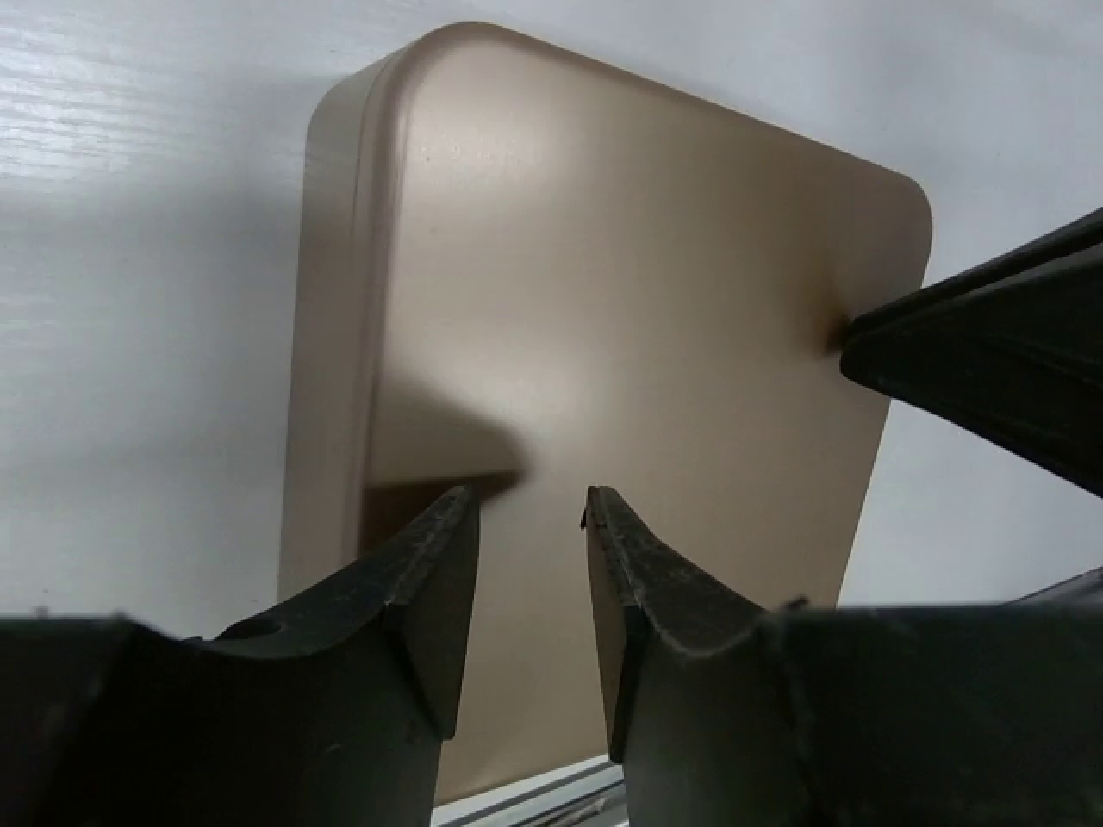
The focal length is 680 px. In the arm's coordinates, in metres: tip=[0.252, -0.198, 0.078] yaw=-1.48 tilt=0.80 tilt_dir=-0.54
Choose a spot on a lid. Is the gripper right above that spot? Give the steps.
Lid: at (655, 293)
Where the gripper would land: (509, 483)
Offset right in the picture ≈ 0.041 m
Offset up in the picture ≈ 0.041 m
Picture right, in the arm's axes = (cos(yaw), sin(yaw)) = (cos(-1.48), sin(-1.48)) = (0.091, -0.996)
Picture up, in the arm's axes = (-sin(yaw), cos(yaw)) = (0.996, 0.091)
Move = offset right × picture right + offset up × picture up = 0.041 × (0.091, -0.996) + 0.041 × (0.996, 0.091) = (0.045, -0.037) m
Target = tip + move = (0.252, -0.198) + (0.045, -0.037) = (0.297, -0.235) m
Distance to move = √(0.045² + (-0.037)²) = 0.058 m
Lined up (within 0.02 m)? 0.058 ≥ 0.02, so no
